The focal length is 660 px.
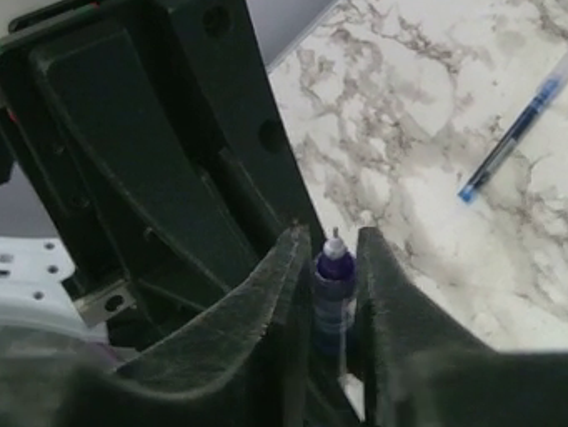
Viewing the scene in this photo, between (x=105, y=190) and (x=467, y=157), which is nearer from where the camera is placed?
(x=105, y=190)

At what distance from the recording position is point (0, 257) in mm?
443

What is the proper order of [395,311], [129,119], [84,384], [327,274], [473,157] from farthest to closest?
[473,157], [129,119], [327,274], [395,311], [84,384]

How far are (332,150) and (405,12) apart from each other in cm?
15.0

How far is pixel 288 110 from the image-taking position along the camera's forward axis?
64.3 cm

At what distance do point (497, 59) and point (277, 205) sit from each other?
1.312 ft

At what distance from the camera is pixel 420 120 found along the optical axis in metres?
0.534

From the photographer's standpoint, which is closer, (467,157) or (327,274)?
(327,274)

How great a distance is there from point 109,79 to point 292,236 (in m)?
0.056

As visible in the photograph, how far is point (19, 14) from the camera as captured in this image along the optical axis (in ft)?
0.523

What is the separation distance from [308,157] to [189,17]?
44.5 centimetres

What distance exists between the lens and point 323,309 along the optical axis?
145 mm

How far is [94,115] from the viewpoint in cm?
15.3

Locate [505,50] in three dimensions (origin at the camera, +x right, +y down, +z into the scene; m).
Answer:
(0.180, -0.132, 0.507)

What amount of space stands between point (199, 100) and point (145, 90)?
0.015 metres

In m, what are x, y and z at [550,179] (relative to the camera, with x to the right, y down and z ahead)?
(0.188, -0.024, 0.442)

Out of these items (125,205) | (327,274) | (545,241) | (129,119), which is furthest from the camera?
(545,241)

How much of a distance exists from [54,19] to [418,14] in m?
0.481

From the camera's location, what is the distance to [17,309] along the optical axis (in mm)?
437

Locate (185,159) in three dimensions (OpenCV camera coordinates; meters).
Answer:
(-0.024, -0.013, 0.163)

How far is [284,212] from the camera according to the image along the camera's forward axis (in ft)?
0.560

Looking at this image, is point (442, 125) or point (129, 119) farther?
point (442, 125)

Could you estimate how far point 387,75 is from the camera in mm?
577
